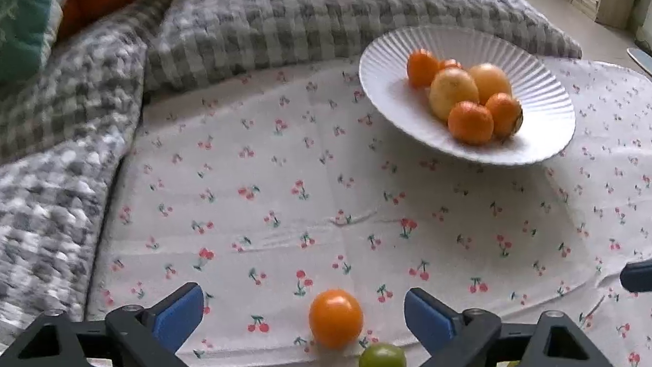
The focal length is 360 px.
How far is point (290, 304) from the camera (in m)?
0.234
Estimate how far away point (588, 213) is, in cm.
24.6
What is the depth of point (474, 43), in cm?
34.2
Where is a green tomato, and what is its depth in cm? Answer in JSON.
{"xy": [381, 365], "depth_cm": 18.6}
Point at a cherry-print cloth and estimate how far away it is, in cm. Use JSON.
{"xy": [314, 186], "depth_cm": 28.9}
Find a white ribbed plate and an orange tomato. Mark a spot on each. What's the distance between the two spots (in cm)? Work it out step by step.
White ribbed plate: at (541, 137), depth ≈ 25.8 cm
Orange tomato: at (336, 318), depth ≈ 20.1 cm
Offset across the image ≈ 22.4 cm
Depth offset = 25.8 - 20.1 = 5.7 cm
Straight-line distance = √(offset across the image² + depth offset²) = √(22.4² + 5.7²) = 23.1 cm
